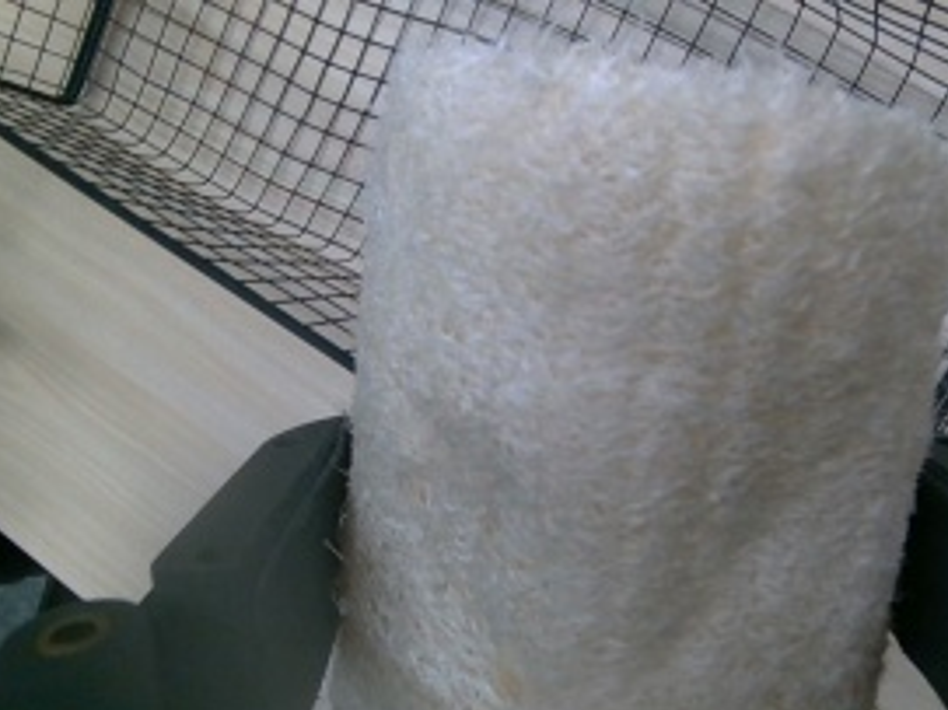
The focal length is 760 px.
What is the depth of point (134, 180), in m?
0.267
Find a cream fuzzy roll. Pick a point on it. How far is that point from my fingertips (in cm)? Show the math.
Where the fingertips would meet: at (597, 463), depth ≈ 11.2 cm
Cream fuzzy roll: at (666, 236), depth ≈ 5.8 cm
Ahead = object depth - fingertip depth = 5.8 - 11.2 = -5.4 cm
Right of the fingertips ≈ 0.1 cm
Down from the fingertips ≈ -2.1 cm
Straight-line distance = √(ahead² + right² + down²) = √((-5.4)² + 0.1² + (-2.1)²) = 5.8 cm
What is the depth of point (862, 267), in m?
0.062
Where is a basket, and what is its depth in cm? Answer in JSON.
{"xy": [190, 103], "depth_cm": 31.6}
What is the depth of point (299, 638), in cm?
7.6
